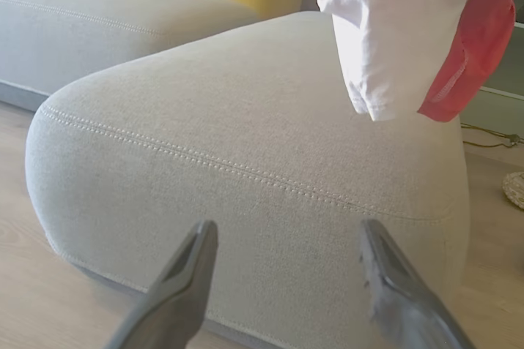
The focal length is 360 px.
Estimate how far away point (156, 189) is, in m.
0.401
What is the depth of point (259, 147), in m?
0.386
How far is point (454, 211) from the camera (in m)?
0.381
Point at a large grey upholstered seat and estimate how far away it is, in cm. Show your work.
Pixel: (215, 132)
Edge pixels: (77, 82), (463, 264)
Size in pixels = sqrt((463 - 77)^2 + (264 - 82)^2) = 427 px
Real size ≈ 51.3 cm
Depth = focal length * real size / size in pixels = 360 * 51.3 / 427 = 43.3 cm
